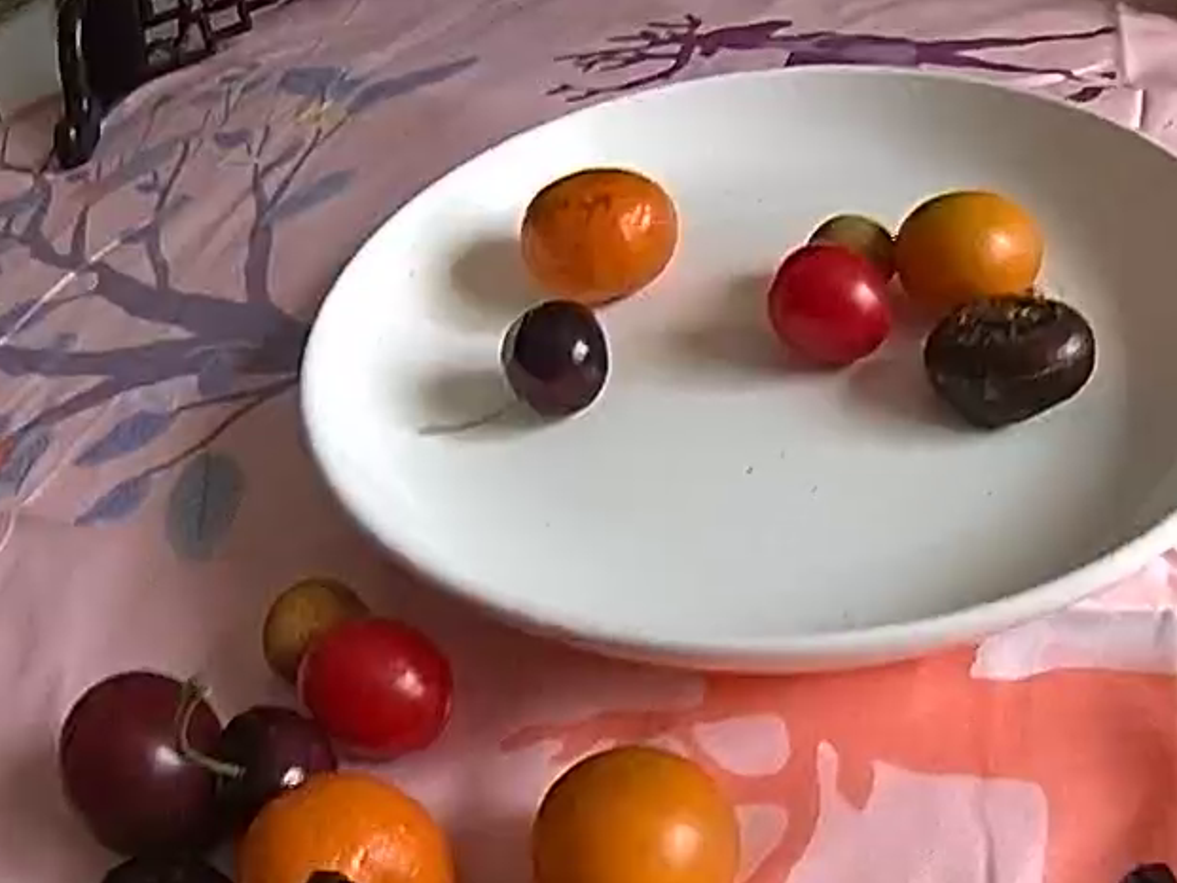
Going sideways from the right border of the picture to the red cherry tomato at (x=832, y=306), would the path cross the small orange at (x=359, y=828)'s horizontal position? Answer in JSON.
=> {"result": "no"}
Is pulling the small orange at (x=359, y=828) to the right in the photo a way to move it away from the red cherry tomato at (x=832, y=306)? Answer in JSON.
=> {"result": "no"}
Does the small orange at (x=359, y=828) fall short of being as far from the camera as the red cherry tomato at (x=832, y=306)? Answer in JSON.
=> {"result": "yes"}
